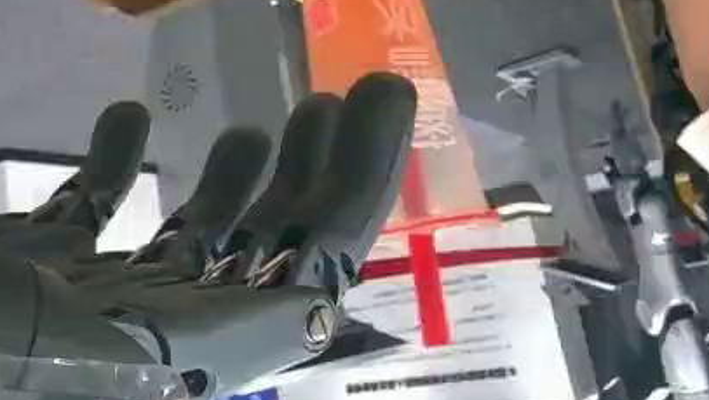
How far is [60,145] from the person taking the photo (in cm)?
310.9

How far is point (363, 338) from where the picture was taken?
1351mm

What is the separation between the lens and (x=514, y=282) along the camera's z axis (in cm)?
588.1

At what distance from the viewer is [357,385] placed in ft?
19.806

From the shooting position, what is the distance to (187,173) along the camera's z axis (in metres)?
1.366

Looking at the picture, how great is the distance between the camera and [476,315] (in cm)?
592.3
